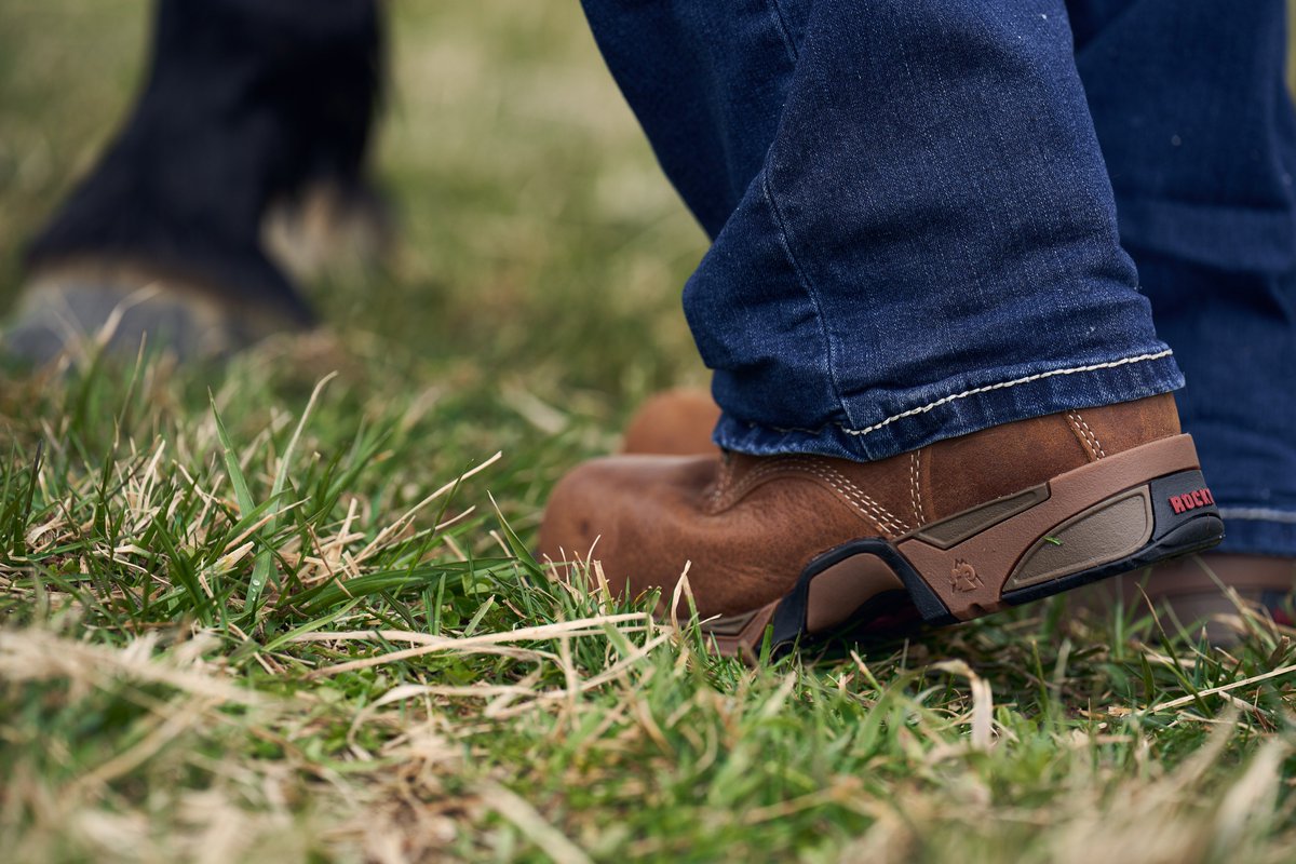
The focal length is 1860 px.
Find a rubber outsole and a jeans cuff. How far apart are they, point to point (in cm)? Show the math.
Rubber outsole: at (999, 540), depth ≈ 78.4 cm
Jeans cuff: at (968, 407), depth ≈ 78.4 cm
Gap across the image ≈ 5.8 cm
Depth gap = 78.4 − 78.4 = 0.0 cm
Distance = √(gap across the image² + depth gap²) = √(5.8² + 0.0²) = 5.8 cm
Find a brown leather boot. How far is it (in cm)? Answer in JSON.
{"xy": [893, 525], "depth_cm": 81.2}
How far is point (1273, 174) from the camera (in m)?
0.94
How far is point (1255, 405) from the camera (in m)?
0.96
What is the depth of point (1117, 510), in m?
0.77
